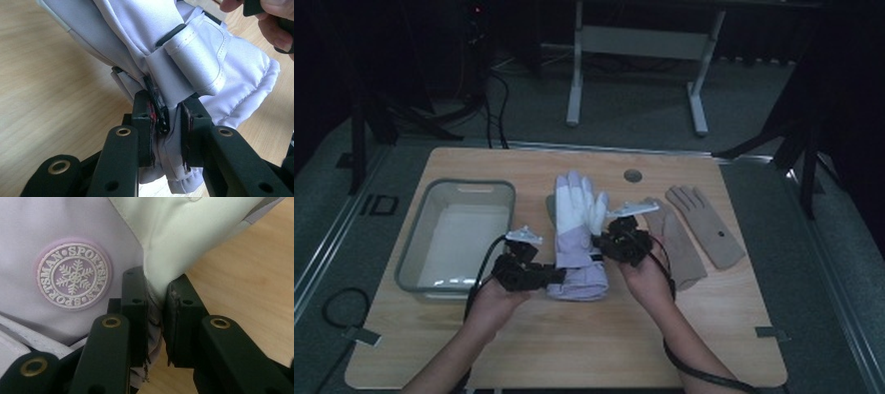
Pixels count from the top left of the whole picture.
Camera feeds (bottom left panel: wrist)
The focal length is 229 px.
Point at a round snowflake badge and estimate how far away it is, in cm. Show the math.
Position in the image: (74, 280)
Opposite edges: (37, 275), (110, 275)
Span in pixels = 110 - 37 = 73 px
Physical span ≈ 2.8 cm
Distance = focal length · physical span / span in pixels = 229 · 2.8 / 73 = 8.8 cm
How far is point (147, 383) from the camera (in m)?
0.174
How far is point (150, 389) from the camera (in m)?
0.172
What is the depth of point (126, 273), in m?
0.095
